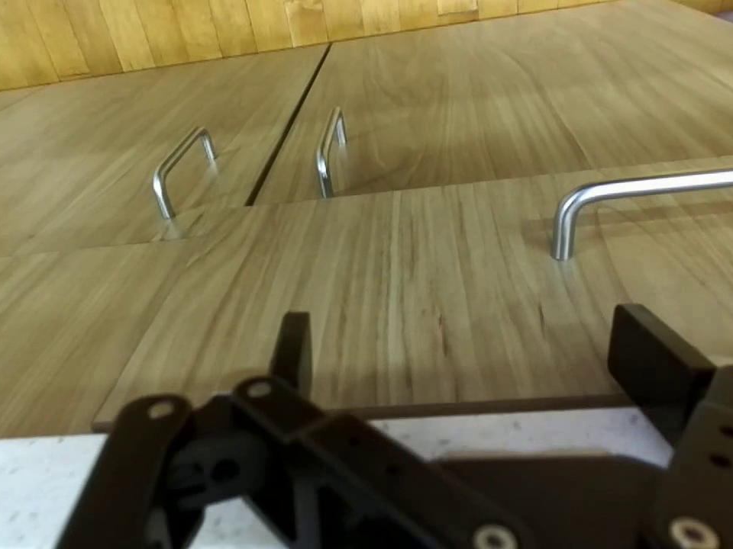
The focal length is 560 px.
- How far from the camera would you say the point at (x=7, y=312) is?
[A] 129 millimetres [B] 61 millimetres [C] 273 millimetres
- C
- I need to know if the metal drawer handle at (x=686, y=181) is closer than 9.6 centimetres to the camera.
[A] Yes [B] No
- B
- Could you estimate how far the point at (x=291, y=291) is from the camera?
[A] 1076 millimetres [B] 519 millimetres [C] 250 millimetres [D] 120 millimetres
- C
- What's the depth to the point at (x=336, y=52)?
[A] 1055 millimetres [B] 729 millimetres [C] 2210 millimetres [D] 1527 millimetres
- B
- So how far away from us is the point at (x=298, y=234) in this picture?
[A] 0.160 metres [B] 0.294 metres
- B
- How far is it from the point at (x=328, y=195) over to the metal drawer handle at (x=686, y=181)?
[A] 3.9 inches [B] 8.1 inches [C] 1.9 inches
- B
